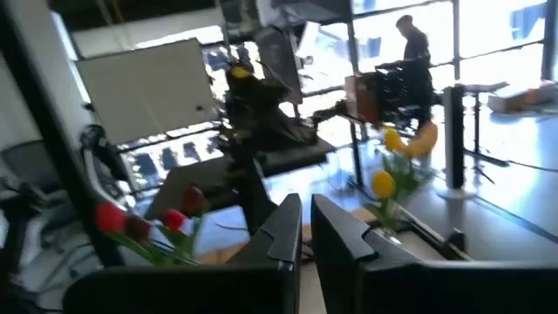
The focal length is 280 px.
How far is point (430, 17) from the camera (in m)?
3.80
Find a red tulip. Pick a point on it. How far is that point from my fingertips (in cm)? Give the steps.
Where the fingertips would meet: pixel (311, 205), depth ≈ 10.9 cm
Red tulip: pixel (109, 214), depth ≈ 46.4 cm
Ahead = object depth - fingertip depth = 46.4 - 10.9 = 35.5 cm
Right of the fingertips ≈ -30.0 cm
Down from the fingertips ≈ 7.6 cm
Distance = sqrt(ahead^2 + right^2 + down^2) = sqrt(35.5^2 + (-30.0)^2 + 7.6^2) = 47.1 cm
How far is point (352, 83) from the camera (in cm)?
236.5
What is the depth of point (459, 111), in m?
2.19
